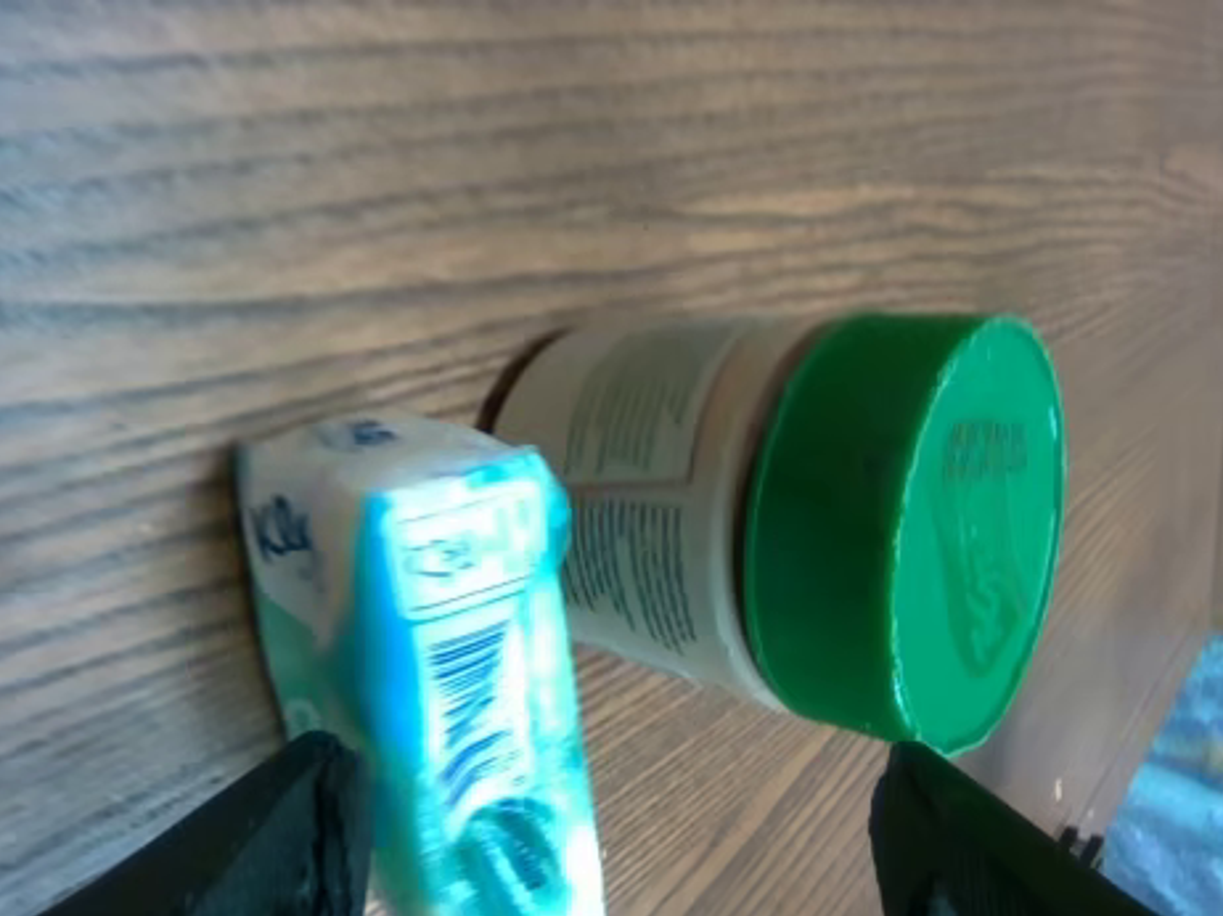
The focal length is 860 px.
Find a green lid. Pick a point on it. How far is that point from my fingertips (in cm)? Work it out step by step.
Where the fingertips would meet: pixel (602, 782), depth ≈ 9.5 cm
Green lid: pixel (911, 464), depth ≈ 10.6 cm
Ahead = object depth - fingertip depth = 10.6 - 9.5 = 1.1 cm
Right of the fingertips ≈ 3.8 cm
Down from the fingertips ≈ -3.5 cm
Straight-line distance = √(ahead² + right² + down²) = √(1.1² + 3.8² + (-3.5)²) = 5.3 cm
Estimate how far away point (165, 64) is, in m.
0.118
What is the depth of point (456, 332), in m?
0.157
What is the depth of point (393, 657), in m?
0.098
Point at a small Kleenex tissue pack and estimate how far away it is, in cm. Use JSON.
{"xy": [406, 514], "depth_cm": 9.6}
